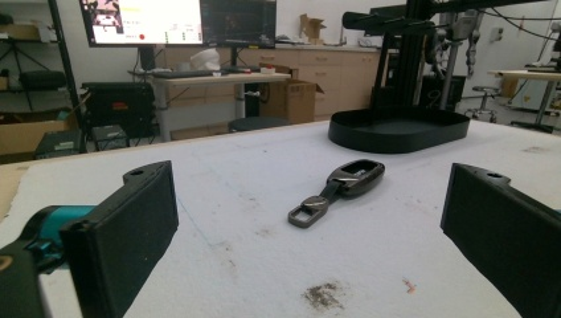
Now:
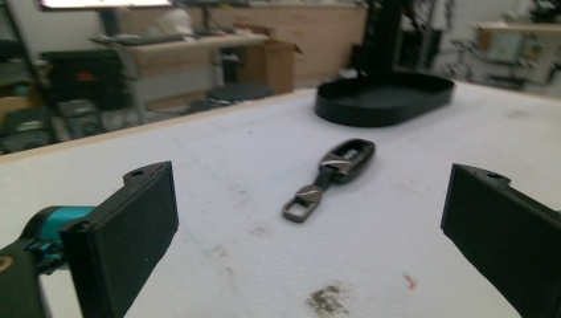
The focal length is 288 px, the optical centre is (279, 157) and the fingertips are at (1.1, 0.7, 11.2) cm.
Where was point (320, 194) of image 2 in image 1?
[326, 205]
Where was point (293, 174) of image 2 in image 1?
[301, 187]
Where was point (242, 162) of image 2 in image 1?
[255, 175]
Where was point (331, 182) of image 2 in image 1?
[338, 195]
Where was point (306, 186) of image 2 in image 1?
[312, 196]
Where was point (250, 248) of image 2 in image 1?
[254, 246]
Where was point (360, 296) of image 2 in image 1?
[357, 294]
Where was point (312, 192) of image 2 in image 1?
[319, 203]
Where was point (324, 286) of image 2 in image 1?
[322, 283]
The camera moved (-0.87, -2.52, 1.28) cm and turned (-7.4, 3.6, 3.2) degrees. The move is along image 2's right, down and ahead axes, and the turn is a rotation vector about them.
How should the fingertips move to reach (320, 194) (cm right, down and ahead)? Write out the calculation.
In image 1: (326, 205)
Lens distortion: small
Without the rotation = (326, 205) rotated by (7.4, -3.6, -3.2) degrees = (309, 165)
Shift in y = 165 - 194 = -29 px
Pixels from centre = 165 - 157 = 8 px
Depth = (focal length · move down - pixels from centre · move ahead) / shift = (288 · (-2.52) - 8 · 1.28) / (-29) = (-725.76 - 10.24) / (-29) = -736 / (-29) = 25.4 cm
Right of the camera = (x - centre x) · depth / focal length = (320 - 279) · 25.4 / 288 = 3.6 cm
Down from the camera = (y - centre y) · depth / focal length = (194 - 157) · 25.4 / 288 = 3.3 cm
Offset = (right, down, depth) - fingertips = (3.6, 3.3, 25.4) - (1.1, 0.7, 11.2) = (2.5, 2.6, 14.2) cm
Between the fingers? no
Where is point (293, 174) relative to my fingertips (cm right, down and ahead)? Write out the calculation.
In image 1: (301, 187)
Lens distortion: small
Without the rotation = (301, 187) rotated by (7.4, -3.6, -3.2) degrees = (283, 149)
Shift in y = 149 - 174 = -25 px
Pixels from centre = 149 - 157 = -8 px
Depth = (focal length · move down - pixels from centre · move ahead) / shift = (288 · (-2.52) - (-8) · 1.28) / (-25) = (-725.76 - (-10.24)) / (-25) = -715.52 / (-25) = 28.6 cm
Right of the camera = (x - centre x) · depth / focal length = (293 - 279) · 28.6 / 288 = 1.4 cm
Down from the camera = (y - centre y) · depth / focal length = (174 - 157) · 28.6 / 288 = 1.7 cm
Offset = (right, down, depth) - fingertips = (1.4, 1.7, 28.6) - (1.1, 0.7, 11.2) = (0.3, 1.0, 17.4) cm
Between the fingers? no
